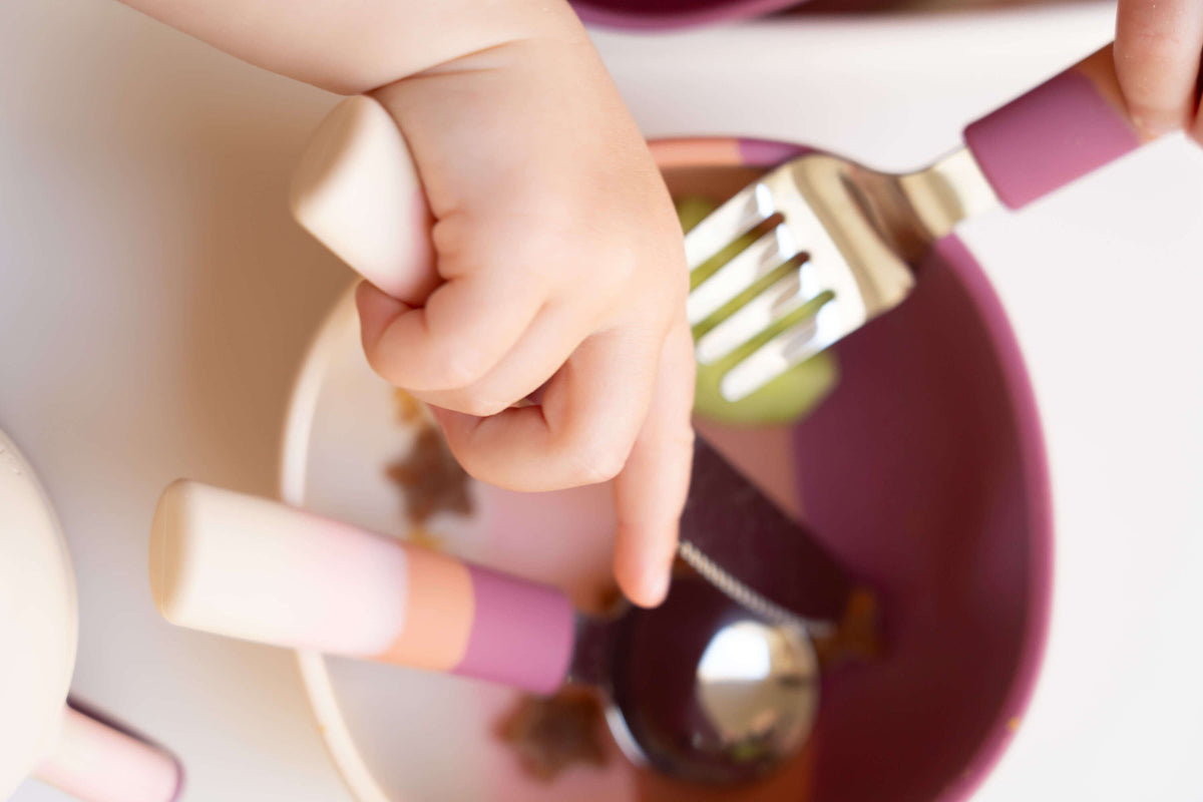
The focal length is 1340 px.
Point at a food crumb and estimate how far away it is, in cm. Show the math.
Position in the image: (555, 733)
Edges: (498, 737), (604, 728)
Size in the image = √((604 − 498)² + (737 − 728)²) = 106 px
Real size ≈ 1.9 cm
Depth = focal length × real size / size in the image = 1340 × 1.9 / 106 = 24.0 cm
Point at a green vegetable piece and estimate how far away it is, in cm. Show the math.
Position in the image: (782, 387)
Edges: (691, 197), (784, 421)
Size in the image = √((784 − 691)² + (421 − 197)²) = 243 px
Real size ≈ 4.6 cm
Depth = focal length × real size / size in the image = 1340 × 4.6 / 243 = 25.4 cm
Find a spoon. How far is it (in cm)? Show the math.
Position in the image: (492, 631)
Edges: (155, 538), (814, 712)
Size in the image = √((814 − 155)² + (712 − 538)²) = 682 px
Real size ≈ 10.8 cm
Depth = focal length × real size / size in the image = 1340 × 10.8 / 682 = 21.2 cm
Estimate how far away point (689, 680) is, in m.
0.241
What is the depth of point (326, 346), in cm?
19.7
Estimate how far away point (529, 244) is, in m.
0.173
